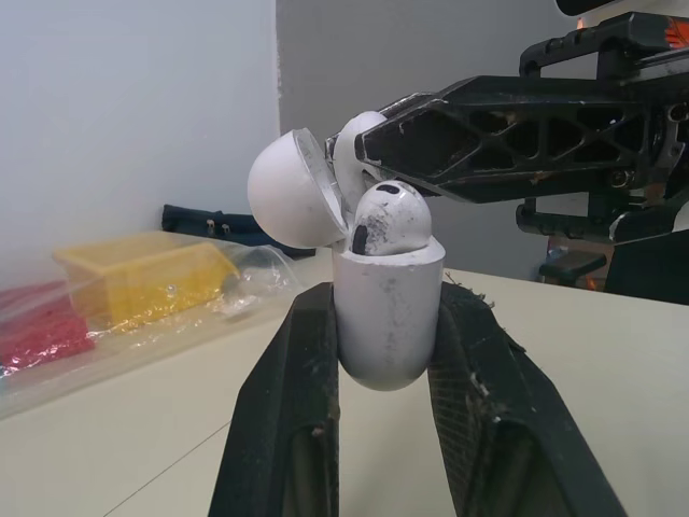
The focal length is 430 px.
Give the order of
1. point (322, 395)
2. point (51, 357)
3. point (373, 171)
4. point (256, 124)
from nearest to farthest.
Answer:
1. point (322, 395)
2. point (373, 171)
3. point (51, 357)
4. point (256, 124)

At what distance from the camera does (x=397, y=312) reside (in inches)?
2.86

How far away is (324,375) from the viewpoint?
0.064m

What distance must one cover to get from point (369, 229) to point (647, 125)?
8.3 cm

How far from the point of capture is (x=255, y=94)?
816 mm

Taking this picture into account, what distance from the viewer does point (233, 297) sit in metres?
0.505

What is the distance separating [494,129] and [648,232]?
0.060 metres

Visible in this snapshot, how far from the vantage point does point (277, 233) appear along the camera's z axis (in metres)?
0.083

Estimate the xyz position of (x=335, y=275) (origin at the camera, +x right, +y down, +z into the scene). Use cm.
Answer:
(-0.2, 0.3, 7.9)

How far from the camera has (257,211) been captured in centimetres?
8.2

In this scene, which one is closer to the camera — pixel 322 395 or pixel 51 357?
pixel 322 395

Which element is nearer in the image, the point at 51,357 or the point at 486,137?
the point at 486,137

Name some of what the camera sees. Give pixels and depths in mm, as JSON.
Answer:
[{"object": "white earbud case", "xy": [388, 322], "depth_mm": 73}]

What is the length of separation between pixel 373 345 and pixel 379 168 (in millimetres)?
36

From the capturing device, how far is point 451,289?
0.081 meters

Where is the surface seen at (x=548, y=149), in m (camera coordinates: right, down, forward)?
(0.047, -0.026, 0.098)

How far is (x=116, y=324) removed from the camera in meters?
0.423

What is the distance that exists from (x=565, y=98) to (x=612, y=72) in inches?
1.04
